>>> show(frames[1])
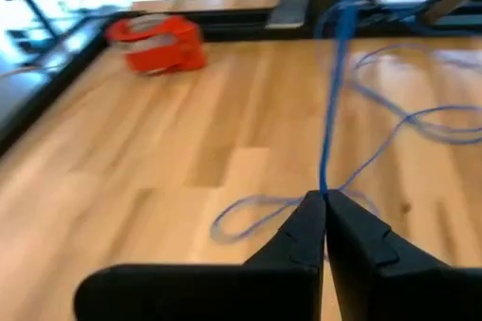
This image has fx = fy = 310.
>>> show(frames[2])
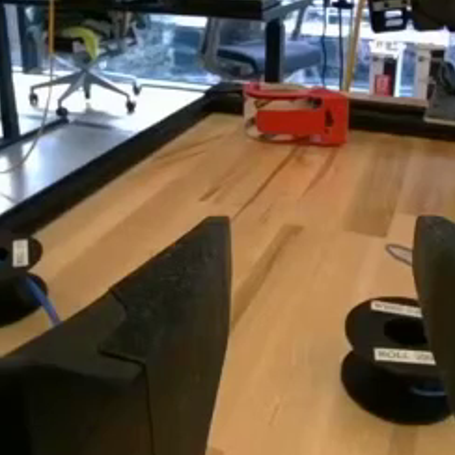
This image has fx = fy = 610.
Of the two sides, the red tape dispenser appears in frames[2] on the right.
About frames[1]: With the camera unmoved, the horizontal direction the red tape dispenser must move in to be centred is right.
